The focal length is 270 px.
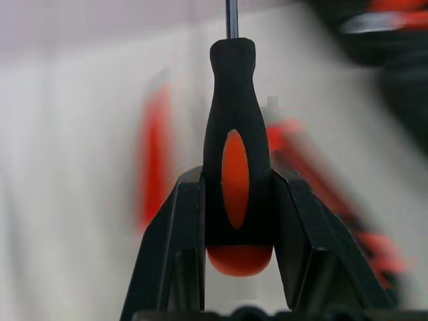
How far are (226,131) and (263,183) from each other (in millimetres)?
19

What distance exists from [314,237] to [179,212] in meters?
0.03

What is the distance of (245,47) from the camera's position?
0.303ft

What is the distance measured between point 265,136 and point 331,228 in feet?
0.11

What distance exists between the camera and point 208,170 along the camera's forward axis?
3.18 inches

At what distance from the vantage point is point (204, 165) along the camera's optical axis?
83 mm

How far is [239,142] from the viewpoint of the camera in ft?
0.26

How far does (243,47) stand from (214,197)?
54mm

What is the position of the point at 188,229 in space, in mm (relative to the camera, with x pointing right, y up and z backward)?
(-6, -16, -61)

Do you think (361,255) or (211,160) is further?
(211,160)

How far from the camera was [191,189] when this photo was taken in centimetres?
7.2

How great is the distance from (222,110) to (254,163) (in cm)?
2.0

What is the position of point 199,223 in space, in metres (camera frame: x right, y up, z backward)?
(-0.003, -0.015, -0.063)

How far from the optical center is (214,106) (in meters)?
0.09

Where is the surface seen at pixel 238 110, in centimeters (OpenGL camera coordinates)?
(0.8, 1.6, -8.4)

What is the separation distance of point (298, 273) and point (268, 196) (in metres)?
0.02

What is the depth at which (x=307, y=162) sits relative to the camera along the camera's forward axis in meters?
0.17

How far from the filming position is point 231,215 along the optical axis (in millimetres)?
77

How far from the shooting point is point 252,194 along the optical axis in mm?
77

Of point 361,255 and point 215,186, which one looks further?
point 215,186
